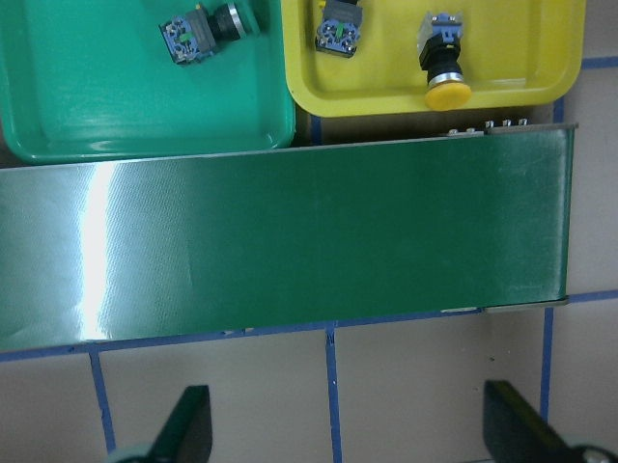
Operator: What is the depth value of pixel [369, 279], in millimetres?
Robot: Approximately 388 millimetres.
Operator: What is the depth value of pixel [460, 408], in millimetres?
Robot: Approximately 500 millimetres.
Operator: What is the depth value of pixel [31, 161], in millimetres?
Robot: Approximately 392 millimetres.
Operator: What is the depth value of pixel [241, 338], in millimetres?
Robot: Approximately 466 millimetres.
